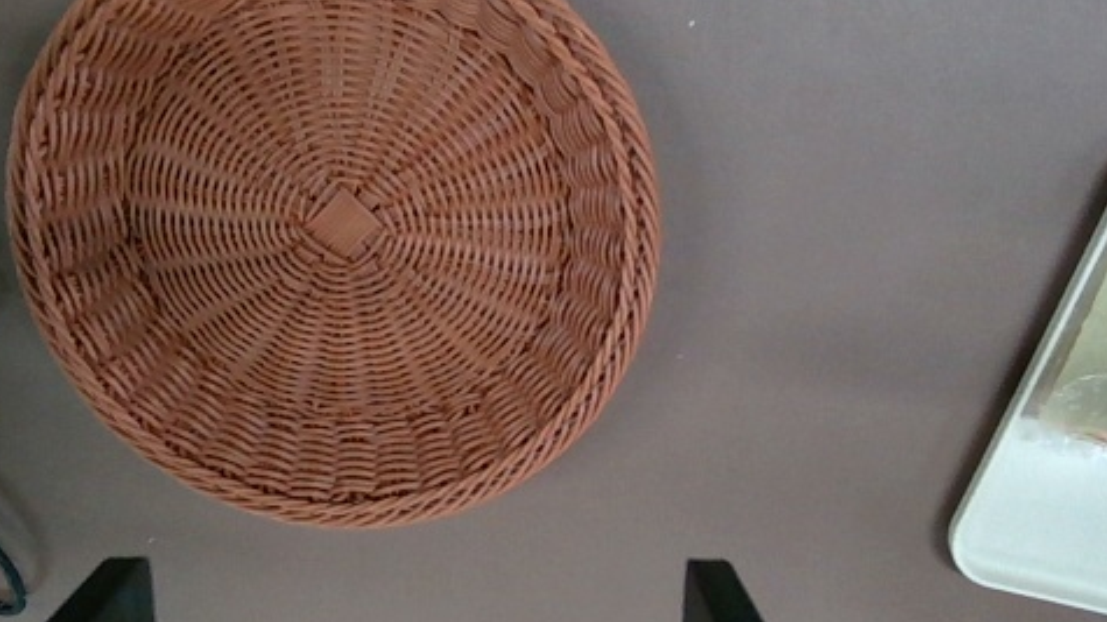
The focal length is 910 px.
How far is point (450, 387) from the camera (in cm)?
46.9
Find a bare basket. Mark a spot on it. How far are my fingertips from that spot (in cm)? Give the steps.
Where the fingertips would meet: pixel (426, 574), depth ≈ 16.3 cm
Bare basket: pixel (336, 208), depth ≈ 44.5 cm
Forward = object depth − fingertip depth = 44.5 − 16.3 = 28.2 cm
Right of the fingertips ≈ -6.5 cm
Down from the fingertips ≈ -9.0 cm
Distance = √(forward² + right² + down²) = √(28.2² + (-6.5)² + (-9.0)²) = 30.3 cm
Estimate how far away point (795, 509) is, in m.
0.508
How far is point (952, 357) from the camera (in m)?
0.476
